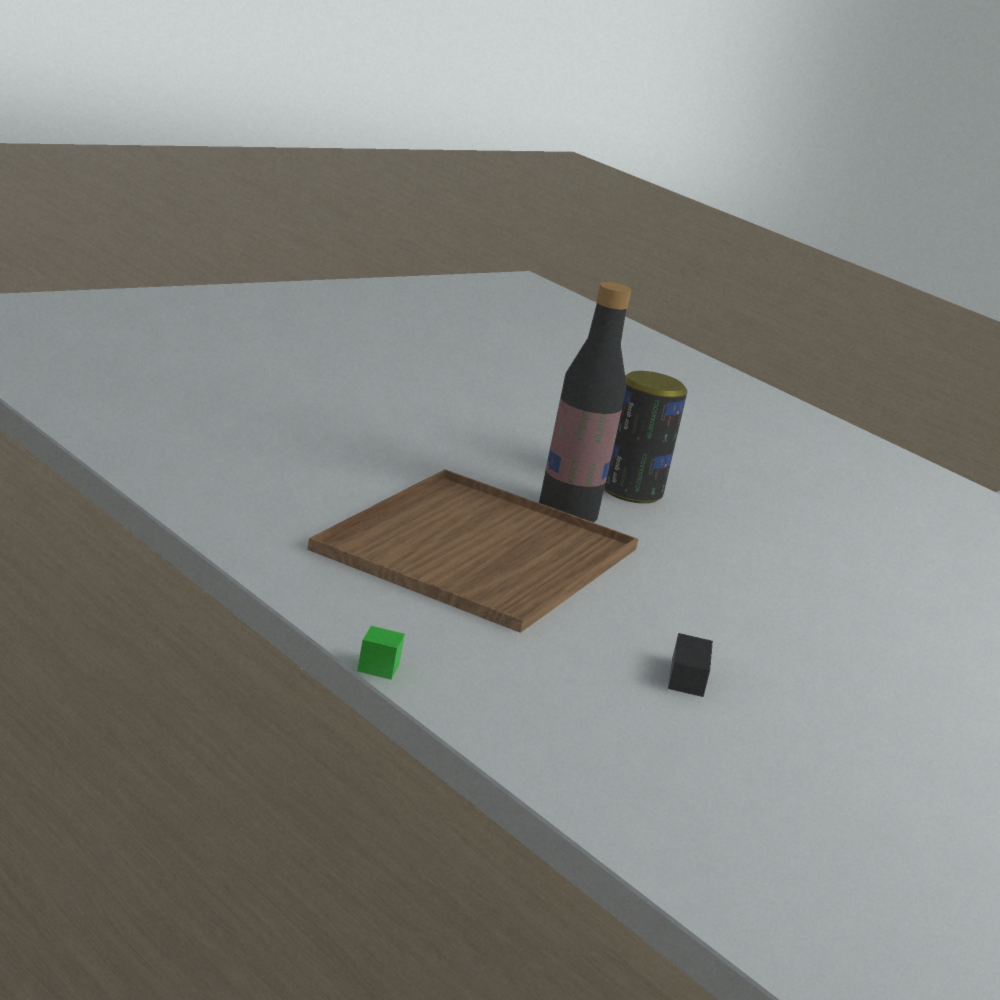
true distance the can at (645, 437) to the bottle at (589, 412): 0.11 meters
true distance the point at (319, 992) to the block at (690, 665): 1.04 meters
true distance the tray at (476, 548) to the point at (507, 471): 0.22 meters
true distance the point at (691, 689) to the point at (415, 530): 0.33 meters
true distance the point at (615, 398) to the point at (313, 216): 4.39 meters
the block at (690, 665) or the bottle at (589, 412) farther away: the bottle
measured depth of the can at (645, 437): 1.84 meters
